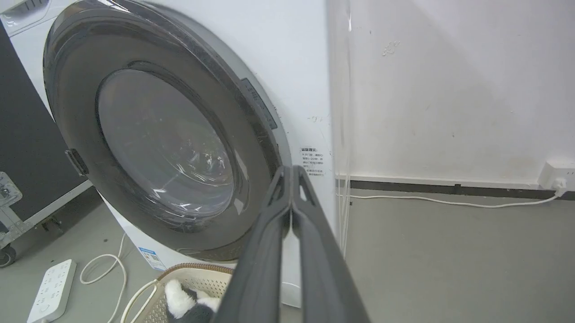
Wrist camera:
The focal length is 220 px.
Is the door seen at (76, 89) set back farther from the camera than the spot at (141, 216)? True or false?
false
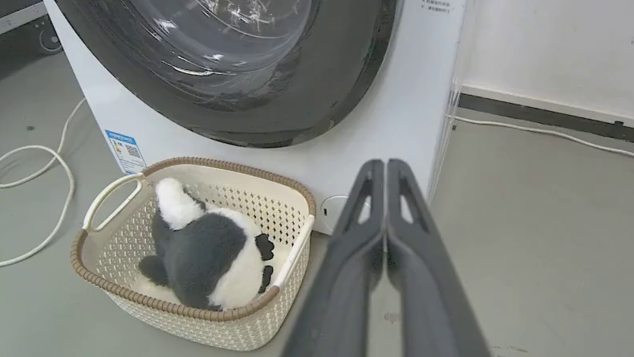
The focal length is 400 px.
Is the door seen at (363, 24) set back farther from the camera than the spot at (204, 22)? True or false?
false
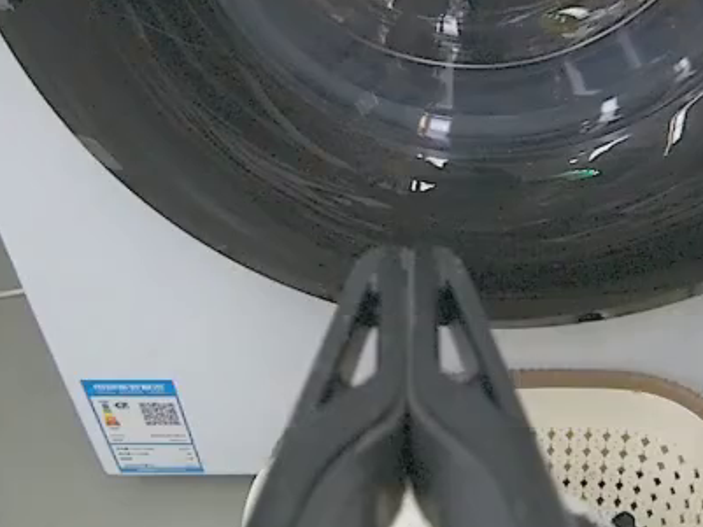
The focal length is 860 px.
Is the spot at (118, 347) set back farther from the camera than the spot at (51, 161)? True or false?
true
